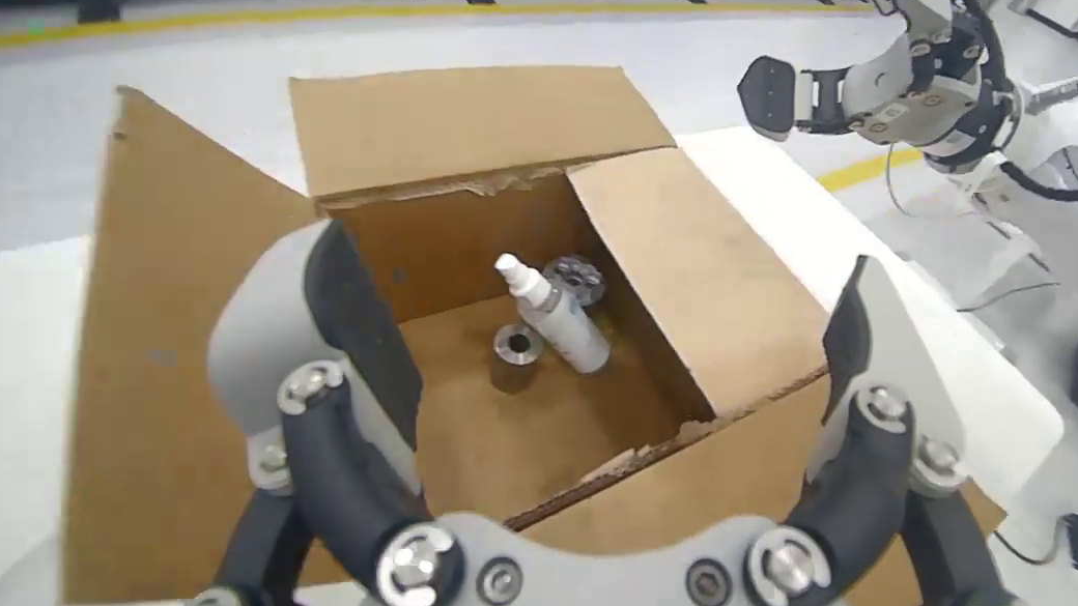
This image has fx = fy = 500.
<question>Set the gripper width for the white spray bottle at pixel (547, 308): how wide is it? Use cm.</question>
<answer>Best guess: 3.9 centimeters.</answer>
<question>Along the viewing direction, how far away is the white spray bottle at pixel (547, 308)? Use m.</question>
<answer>I'd say 0.384 meters.</answer>
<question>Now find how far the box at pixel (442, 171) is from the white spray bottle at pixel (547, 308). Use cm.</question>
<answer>The distance is about 13.0 centimeters.</answer>
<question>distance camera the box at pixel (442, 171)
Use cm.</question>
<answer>About 36.2 centimeters.</answer>
